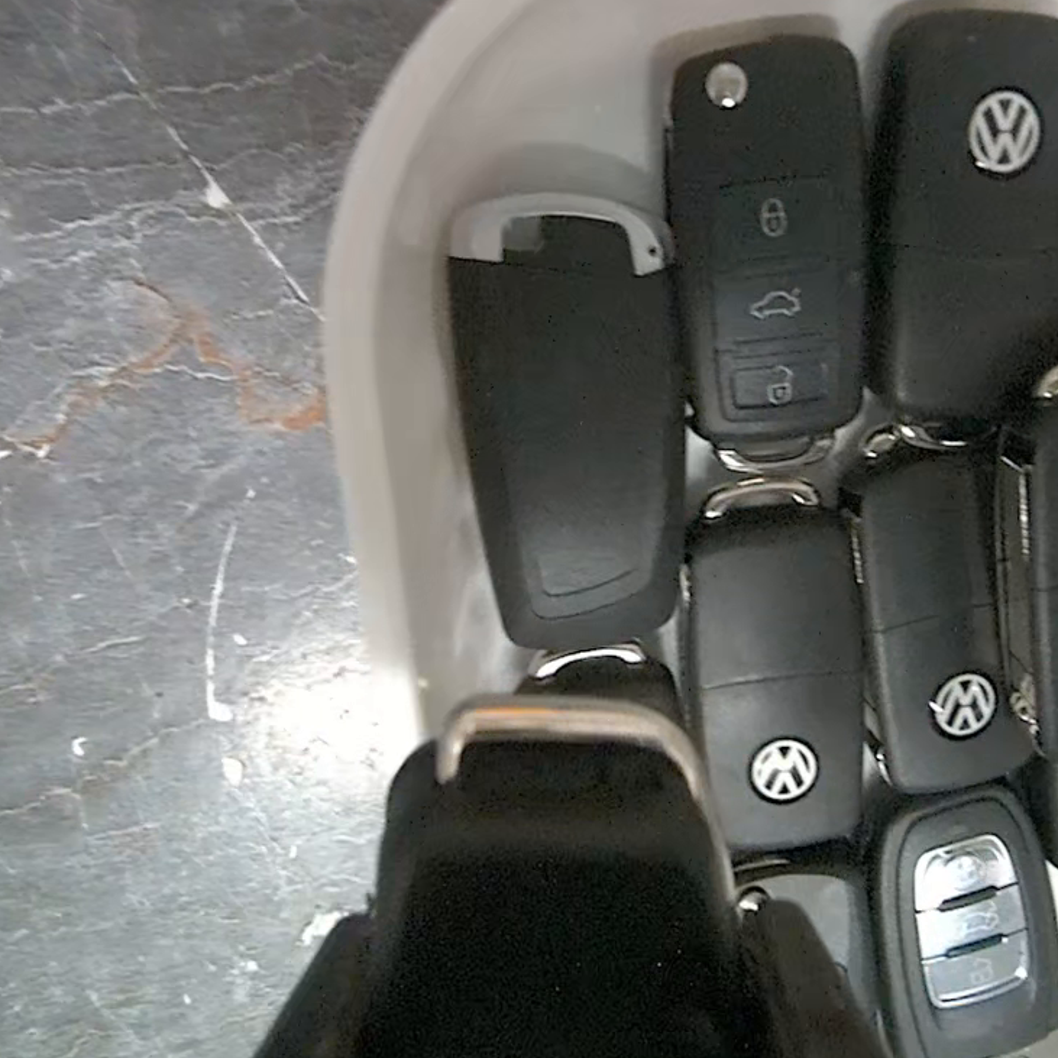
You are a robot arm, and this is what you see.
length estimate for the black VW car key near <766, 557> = 0.068 metres
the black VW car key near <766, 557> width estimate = 0.032 metres
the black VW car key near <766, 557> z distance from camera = 0.175 metres
